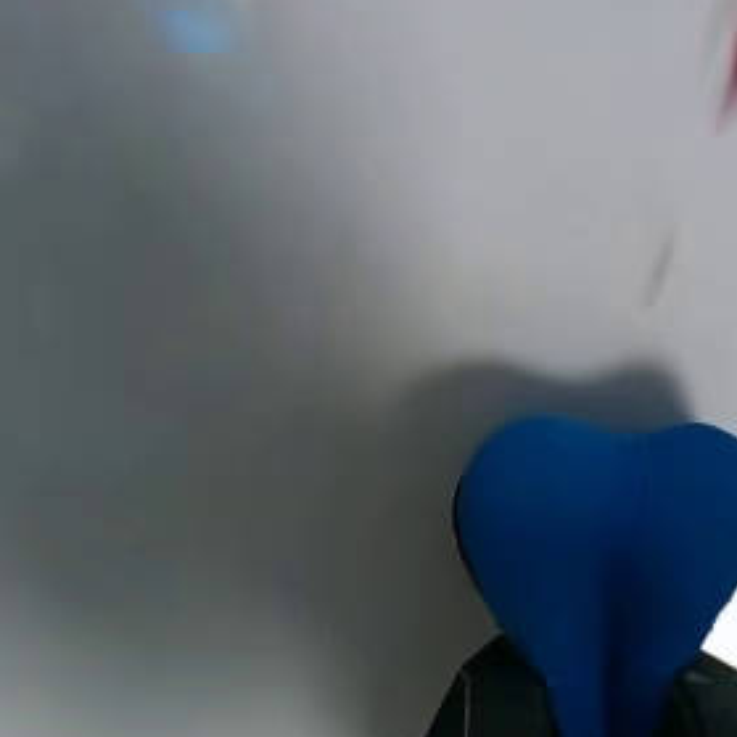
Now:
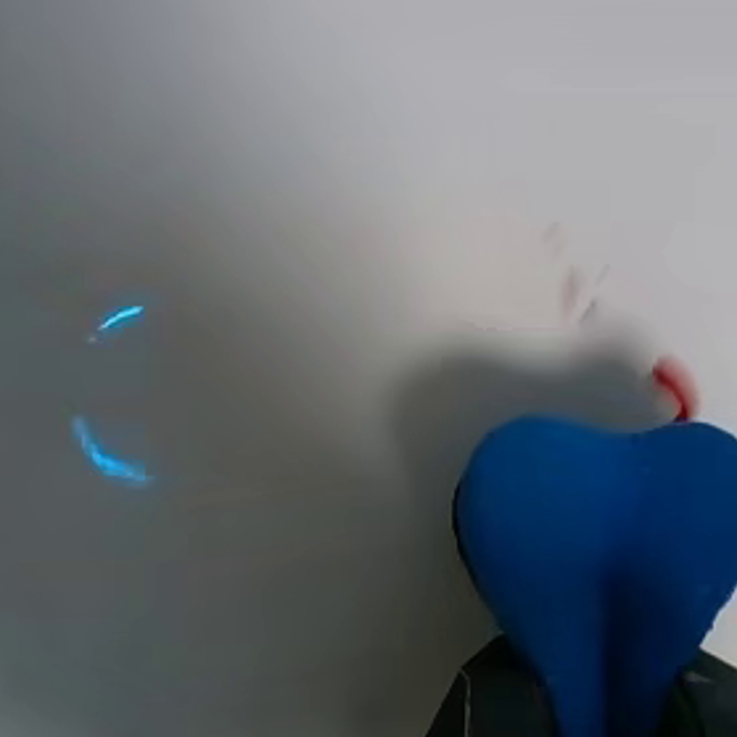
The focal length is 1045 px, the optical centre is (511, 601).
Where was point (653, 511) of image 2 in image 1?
moved
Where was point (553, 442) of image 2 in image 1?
moved
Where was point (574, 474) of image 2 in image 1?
moved
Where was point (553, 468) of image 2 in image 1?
moved
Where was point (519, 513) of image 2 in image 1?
moved
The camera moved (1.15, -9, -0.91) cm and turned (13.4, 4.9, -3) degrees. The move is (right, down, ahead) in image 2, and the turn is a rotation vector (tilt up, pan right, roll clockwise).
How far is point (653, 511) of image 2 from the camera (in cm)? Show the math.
In image 1: it moved, so can't triangulate
Depth by eye ≈ 11.6 cm
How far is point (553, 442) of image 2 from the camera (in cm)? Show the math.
In image 1: it moved, so can't triangulate
Depth by eye ≈ 11.7 cm
